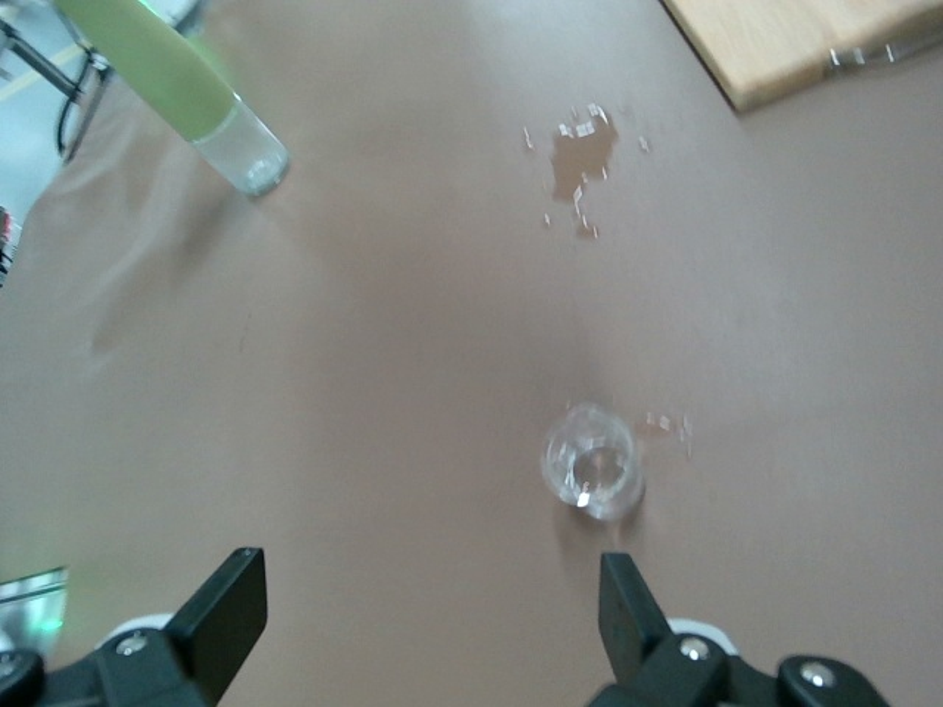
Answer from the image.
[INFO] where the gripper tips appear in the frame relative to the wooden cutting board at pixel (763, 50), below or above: below
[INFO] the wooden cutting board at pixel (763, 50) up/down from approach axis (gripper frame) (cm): up: 25.4
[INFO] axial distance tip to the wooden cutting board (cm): 28.3
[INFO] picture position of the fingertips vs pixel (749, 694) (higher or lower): higher
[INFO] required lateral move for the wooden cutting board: right
